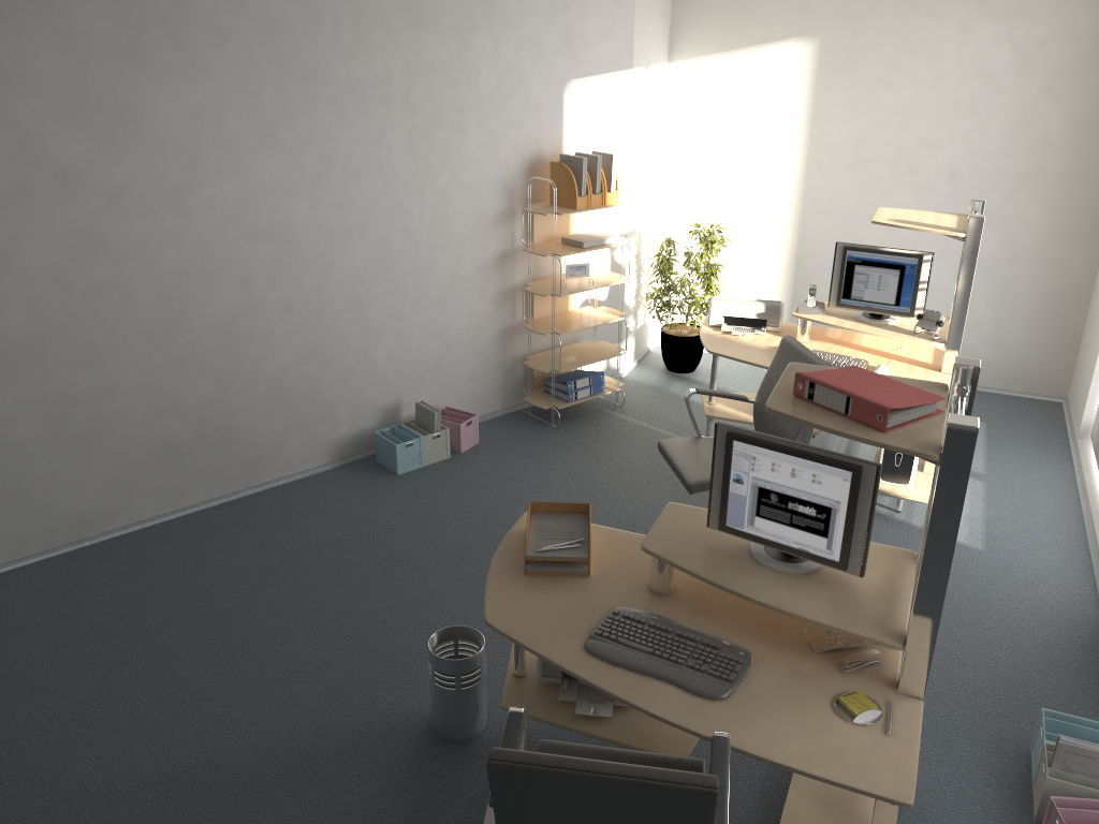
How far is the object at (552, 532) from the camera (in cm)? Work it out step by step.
Endpoints: (525, 532), (590, 532)
Real size: about 22.6 cm
Apparent size = 590 - 525 = 65 px
Focal length: about 950 px
Distance = focal length * real size / apparent size = 950 * 22.6 / 65 = 330.3 cm
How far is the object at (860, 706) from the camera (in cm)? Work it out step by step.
Endpoints: (833, 708), (881, 708)
Real size: about 13.3 cm
Apparent size = 881 - 833 = 48 px
Distance = focal length * real size / apparent size = 950 * 13.3 / 48 = 263.2 cm
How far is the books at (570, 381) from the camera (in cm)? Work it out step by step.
Endpoints: (544, 381), (604, 381)
Real size: about 39.8 cm
Apparent size = 604 - 544 = 60 px
Distance = focal length * real size / apparent size = 950 * 39.8 / 60 = 630.2 cm
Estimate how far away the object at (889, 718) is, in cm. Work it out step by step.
Endpoints: (890, 698), (888, 734)
Real size: about 10.1 cm
Apparent size = sqrt((890 - 888)^2 + (734 - 698)^2) = 36 px
Distance = focal length * real size / apparent size = 950 * 10.1 / 36 = 266.5 cm
